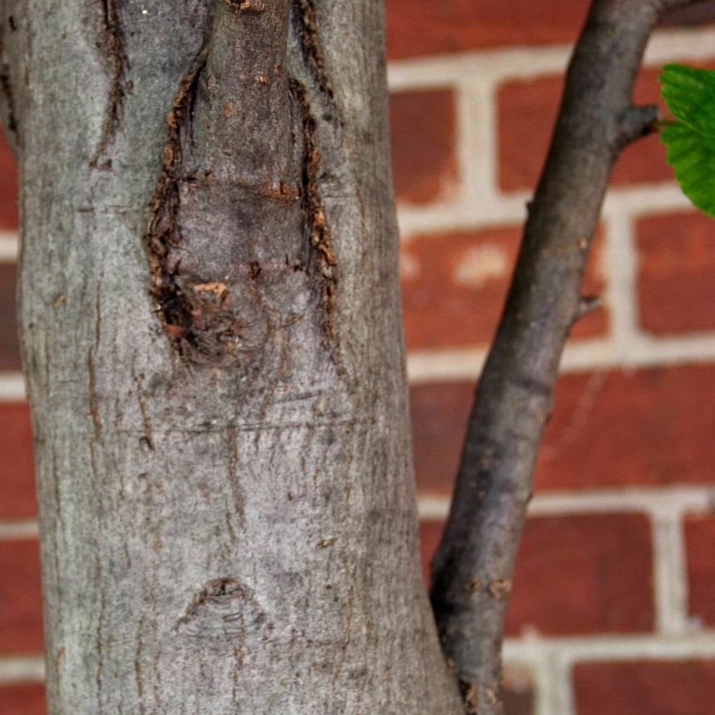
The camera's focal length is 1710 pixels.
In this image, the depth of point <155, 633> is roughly 16 inches.
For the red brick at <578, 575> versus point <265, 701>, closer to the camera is point <265, 701>.
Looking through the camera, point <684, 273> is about 31 inches away.
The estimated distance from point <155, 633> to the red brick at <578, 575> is 16 inches.
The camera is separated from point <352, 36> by 17 inches.
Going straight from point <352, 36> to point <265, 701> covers 7 inches.
